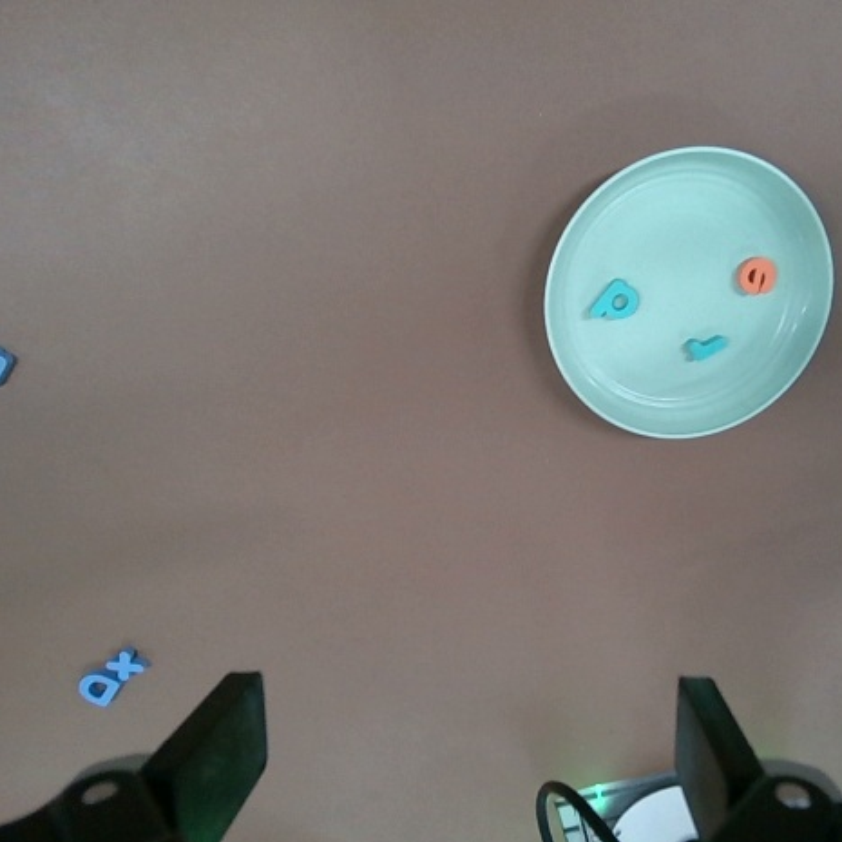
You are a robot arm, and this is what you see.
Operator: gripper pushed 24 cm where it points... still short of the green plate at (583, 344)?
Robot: yes
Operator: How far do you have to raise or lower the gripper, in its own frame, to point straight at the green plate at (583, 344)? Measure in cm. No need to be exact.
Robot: up 9 cm
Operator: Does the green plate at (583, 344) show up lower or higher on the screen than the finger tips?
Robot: higher
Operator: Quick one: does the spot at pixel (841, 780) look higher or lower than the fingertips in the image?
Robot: lower
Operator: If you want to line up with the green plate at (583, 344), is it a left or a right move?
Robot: right
